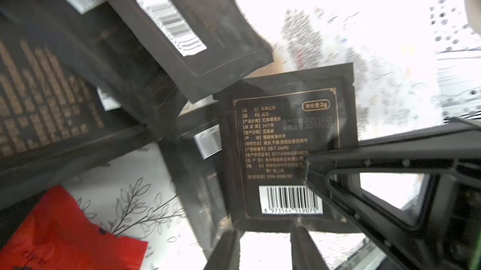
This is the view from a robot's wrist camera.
If a divider is placed between the red sachet at (62, 262) and the barcode label at (156, 5), on which side of it in the image does the red sachet at (62, 262) end up, right or left?
A) left B) right
A)
If motion from the barcode label at (156, 5)'s position to the red sachet at (62, 262)'s position continued one more equal step, would it end up to the left or right of the red sachet at (62, 262)?
A) left B) right
A)
